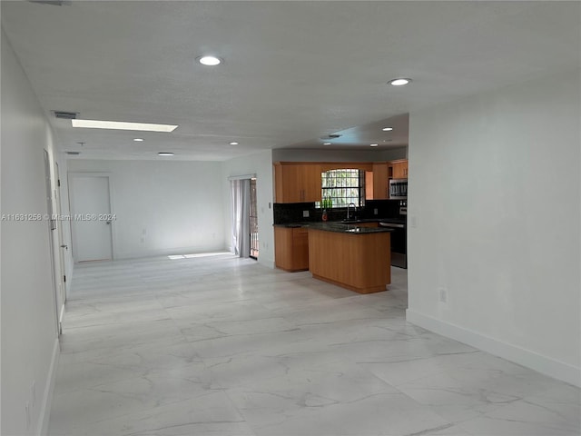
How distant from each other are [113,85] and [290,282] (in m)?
4.32

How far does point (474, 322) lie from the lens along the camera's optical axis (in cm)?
371

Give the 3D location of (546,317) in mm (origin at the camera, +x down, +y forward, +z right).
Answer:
(776, 3115, 1995)

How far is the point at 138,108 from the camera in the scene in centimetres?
387

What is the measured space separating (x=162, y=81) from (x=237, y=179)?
6.22 metres

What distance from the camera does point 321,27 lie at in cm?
206

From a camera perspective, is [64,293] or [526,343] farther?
[64,293]

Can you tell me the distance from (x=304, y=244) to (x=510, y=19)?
228 inches

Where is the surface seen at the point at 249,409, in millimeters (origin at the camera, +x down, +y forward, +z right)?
(1315, 2746, -284)

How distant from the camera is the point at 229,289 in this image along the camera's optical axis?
20.5ft

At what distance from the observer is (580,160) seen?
283 centimetres

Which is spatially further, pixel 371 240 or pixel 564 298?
pixel 371 240

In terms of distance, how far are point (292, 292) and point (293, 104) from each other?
119 inches

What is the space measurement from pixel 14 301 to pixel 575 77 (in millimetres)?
3747

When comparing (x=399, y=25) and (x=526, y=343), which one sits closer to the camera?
(x=399, y=25)

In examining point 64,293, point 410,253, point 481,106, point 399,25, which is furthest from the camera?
point 64,293

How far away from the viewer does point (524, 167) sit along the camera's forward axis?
3.20 metres

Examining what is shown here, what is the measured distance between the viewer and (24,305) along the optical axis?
7.02ft

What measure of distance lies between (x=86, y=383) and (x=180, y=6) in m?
2.90

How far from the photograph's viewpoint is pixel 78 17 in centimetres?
190

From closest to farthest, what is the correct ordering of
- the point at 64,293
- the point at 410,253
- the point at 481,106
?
1. the point at 481,106
2. the point at 410,253
3. the point at 64,293

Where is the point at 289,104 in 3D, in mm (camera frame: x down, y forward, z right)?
(-1088, 3812, -13)

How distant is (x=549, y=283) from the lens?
3076mm
